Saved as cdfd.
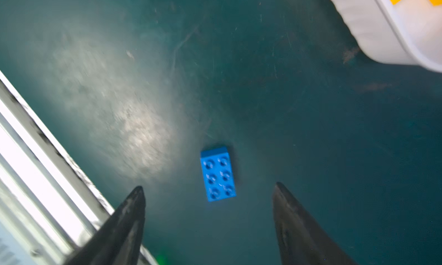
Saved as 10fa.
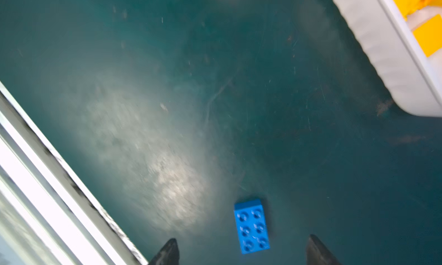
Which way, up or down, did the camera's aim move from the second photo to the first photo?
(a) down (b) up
(a)

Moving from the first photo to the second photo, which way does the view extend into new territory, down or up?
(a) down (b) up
(b)

